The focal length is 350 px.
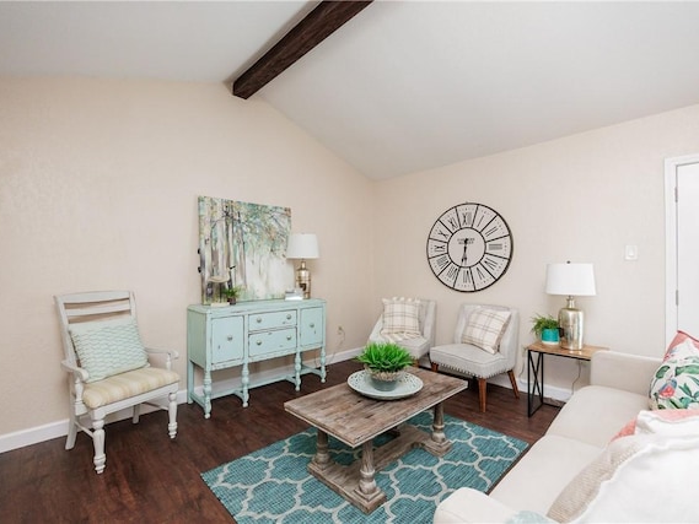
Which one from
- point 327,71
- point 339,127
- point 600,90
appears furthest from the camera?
point 339,127

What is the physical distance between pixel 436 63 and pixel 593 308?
232cm

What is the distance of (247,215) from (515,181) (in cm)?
259

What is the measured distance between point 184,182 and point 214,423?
2.01 metres

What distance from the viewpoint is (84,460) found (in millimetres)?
2157

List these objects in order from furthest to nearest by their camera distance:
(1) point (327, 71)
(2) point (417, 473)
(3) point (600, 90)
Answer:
(1) point (327, 71) > (3) point (600, 90) > (2) point (417, 473)

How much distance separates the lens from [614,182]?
2826 millimetres

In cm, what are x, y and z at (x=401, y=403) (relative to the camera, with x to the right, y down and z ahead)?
(29, 80, 202)

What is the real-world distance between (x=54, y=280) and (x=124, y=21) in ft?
5.74

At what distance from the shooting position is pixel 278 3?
7.33 feet

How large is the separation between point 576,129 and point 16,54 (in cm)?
396

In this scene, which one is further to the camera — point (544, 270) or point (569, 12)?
point (544, 270)

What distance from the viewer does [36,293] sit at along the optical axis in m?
2.37

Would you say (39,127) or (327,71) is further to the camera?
(327,71)

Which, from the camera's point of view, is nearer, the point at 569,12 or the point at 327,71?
the point at 569,12

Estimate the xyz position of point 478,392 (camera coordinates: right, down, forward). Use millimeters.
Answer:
(1197, 1211, 3300)

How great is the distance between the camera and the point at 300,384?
350cm

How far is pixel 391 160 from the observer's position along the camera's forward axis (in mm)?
4104

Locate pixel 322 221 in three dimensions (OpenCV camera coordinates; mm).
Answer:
(-321, -477, 4172)

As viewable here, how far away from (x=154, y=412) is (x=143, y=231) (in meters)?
1.48

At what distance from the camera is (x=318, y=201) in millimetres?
4137

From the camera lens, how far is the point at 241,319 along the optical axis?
300 centimetres

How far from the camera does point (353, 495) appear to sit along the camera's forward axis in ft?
5.91
